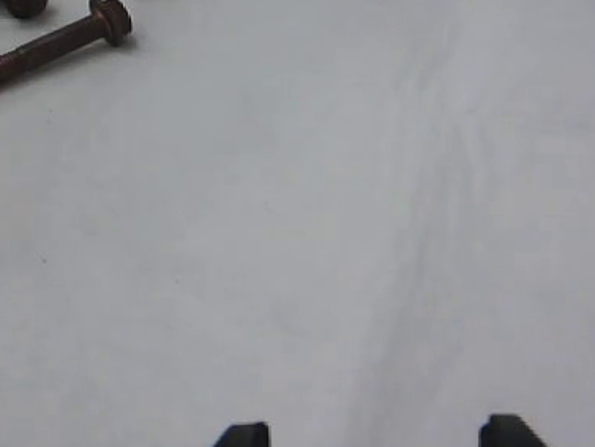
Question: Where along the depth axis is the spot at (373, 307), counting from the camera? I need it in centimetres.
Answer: About 25.0 centimetres from the camera.

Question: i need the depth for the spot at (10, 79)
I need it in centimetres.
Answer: About 31.6 centimetres.

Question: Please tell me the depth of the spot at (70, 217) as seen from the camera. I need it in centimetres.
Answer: The depth is 27.2 centimetres.

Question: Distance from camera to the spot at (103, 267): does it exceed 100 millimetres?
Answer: yes

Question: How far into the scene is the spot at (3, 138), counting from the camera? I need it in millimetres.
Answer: It's about 295 millimetres away.

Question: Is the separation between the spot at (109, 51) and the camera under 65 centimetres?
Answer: yes

